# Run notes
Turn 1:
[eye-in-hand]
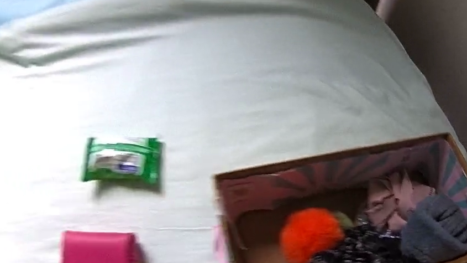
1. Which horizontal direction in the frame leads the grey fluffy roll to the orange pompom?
left
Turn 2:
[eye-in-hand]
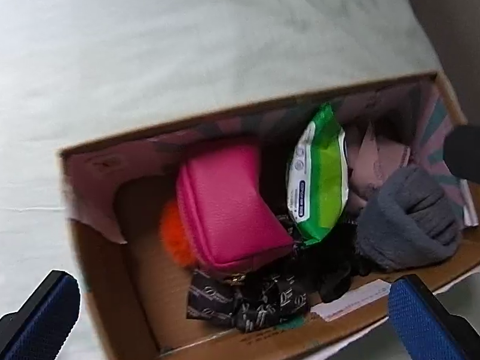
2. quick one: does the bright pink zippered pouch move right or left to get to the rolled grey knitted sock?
right
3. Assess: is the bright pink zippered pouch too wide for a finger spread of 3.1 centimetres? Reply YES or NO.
YES
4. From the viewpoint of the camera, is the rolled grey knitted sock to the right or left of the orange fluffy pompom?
right
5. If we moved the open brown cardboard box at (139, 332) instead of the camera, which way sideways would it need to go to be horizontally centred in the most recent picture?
right
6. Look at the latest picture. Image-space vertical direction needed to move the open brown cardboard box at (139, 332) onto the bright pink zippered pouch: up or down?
up
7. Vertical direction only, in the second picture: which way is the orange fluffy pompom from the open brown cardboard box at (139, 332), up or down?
up
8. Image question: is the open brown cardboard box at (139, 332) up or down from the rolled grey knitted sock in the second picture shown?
down
